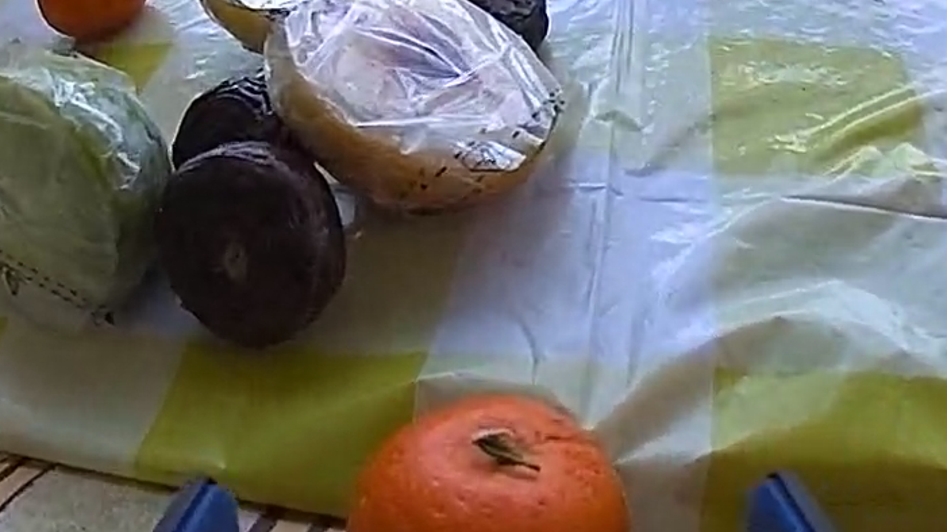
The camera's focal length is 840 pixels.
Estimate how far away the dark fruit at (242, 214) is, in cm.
16.8
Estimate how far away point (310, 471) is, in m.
0.154
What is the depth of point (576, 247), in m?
0.178
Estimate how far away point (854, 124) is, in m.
0.195
